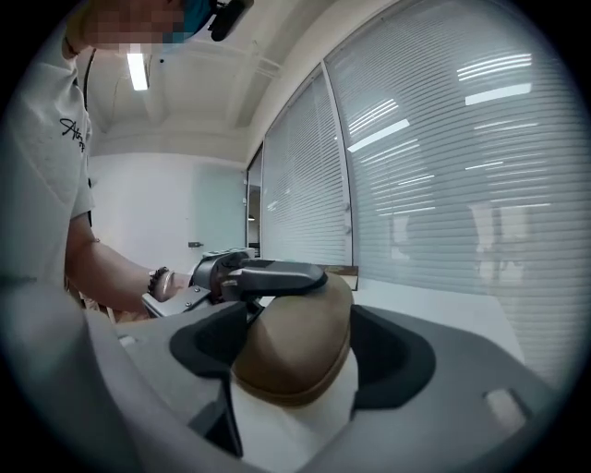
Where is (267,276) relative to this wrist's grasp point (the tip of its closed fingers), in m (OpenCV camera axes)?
(-0.019, -0.014, 0.014)

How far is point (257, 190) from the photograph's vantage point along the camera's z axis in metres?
2.441

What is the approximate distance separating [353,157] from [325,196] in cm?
23.5

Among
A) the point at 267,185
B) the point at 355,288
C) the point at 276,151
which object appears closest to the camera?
the point at 355,288

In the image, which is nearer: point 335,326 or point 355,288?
point 335,326

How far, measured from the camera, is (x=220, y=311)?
6.5cm

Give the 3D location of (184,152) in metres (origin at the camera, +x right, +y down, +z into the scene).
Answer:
(-1.947, -1.405, 1.810)

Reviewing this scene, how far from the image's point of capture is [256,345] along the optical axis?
8.1 cm

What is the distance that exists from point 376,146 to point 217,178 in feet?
7.921

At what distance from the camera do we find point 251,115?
88.41 inches

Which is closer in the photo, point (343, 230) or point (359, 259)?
point (359, 259)

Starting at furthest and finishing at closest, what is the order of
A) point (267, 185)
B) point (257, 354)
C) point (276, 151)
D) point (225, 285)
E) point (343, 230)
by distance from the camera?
point (267, 185) → point (276, 151) → point (343, 230) → point (225, 285) → point (257, 354)

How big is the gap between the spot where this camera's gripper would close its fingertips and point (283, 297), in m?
0.012

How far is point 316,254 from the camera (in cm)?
76.1

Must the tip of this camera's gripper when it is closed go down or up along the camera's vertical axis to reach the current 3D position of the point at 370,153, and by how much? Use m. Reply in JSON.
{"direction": "up", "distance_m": 0.380}

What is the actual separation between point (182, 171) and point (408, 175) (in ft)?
9.176

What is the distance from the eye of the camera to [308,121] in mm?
827

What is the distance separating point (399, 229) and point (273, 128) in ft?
5.416

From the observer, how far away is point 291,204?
1000 mm

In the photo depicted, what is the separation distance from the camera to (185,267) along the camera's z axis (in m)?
1.764

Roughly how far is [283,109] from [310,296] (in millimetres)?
1700

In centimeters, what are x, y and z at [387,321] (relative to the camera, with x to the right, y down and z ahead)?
(4.7, 4.5, 5.7)

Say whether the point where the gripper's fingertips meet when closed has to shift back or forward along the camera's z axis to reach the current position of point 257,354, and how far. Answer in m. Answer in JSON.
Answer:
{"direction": "back", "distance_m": 0.030}

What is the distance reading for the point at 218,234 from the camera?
206.8 centimetres

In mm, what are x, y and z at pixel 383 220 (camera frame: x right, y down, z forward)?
(317, -48, 454)

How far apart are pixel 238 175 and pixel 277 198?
1.596m

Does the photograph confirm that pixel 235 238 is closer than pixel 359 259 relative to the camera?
No
